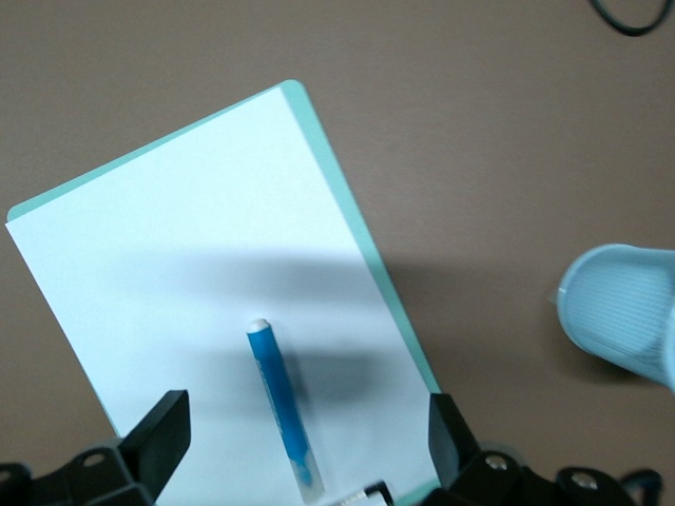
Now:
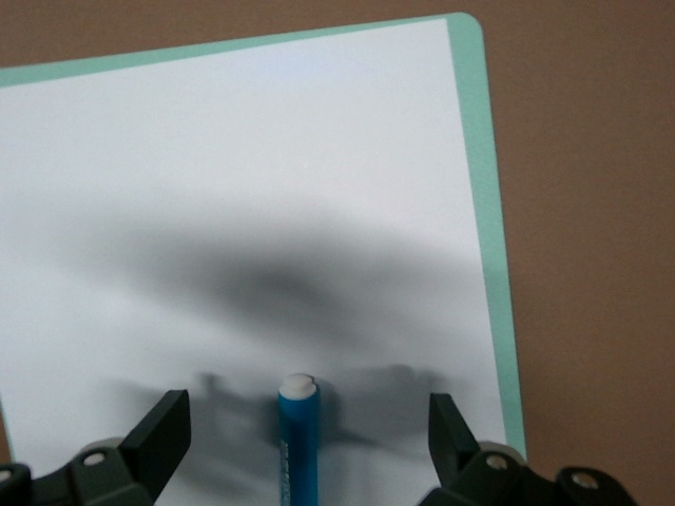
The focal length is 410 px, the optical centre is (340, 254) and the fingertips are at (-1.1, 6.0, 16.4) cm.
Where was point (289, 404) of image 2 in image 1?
[253, 336]
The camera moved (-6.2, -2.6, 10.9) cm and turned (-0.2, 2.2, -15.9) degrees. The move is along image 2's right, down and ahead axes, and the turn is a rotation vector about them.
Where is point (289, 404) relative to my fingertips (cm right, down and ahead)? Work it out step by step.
Match in image 1: (253, 336)
Lens distortion: small
Corrected for the turn = (253, 336) rotated by (0.2, -2.2, 15.9) degrees = (217, 306)
Parallax in y = 306 - 404 = -98 px
Pixels from centre = 306 - 254 = 52 px
Depth = (focal length × move down - pixels from centre × move ahead) / parallax = (410 × (-2.6) - 52 × 10.9) / (-98) = (-1066 - 566.8) / (-98) = -1632.8 / (-98) = 16.7 cm
Right of the camera = (x - centre x) × depth / focal length = (289 - 340) × 16.7 / 410 = -2.1 cm
Down from the camera = (y - centre y) × depth / focal length = (404 - 254) × 16.7 / 410 = 6.1 cm
Offset = (right, down, depth) - fingertips = (-2.1, 6.1, 16.7) - (-1.1, 6.0, 16.4) = (-1.0, 0.1, 0.3) cm
If I closed now, would that point be between the fingertips? yes
